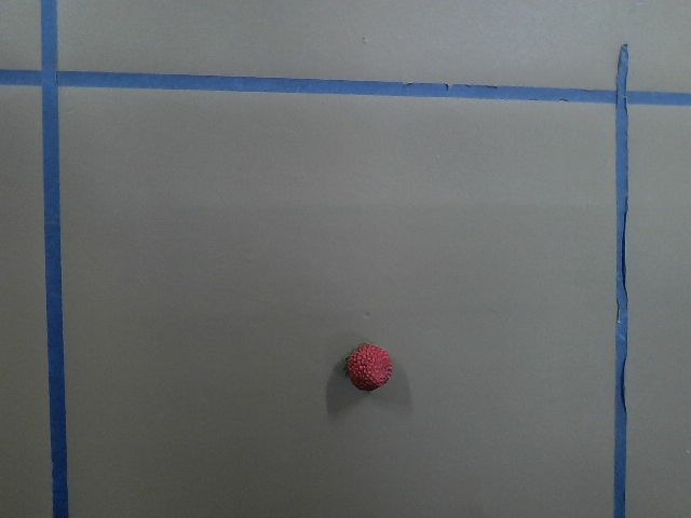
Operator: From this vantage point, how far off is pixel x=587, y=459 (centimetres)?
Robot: 37.7 centimetres or so.
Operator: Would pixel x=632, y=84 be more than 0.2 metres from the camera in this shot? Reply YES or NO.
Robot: YES
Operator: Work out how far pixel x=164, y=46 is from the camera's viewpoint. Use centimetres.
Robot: Close to 32.9 centimetres.
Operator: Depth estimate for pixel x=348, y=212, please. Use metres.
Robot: Around 0.348 metres.
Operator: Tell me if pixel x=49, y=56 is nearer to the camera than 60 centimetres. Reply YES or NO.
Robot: YES
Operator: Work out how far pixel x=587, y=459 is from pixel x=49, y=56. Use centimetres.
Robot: That's roughly 46.9 centimetres.
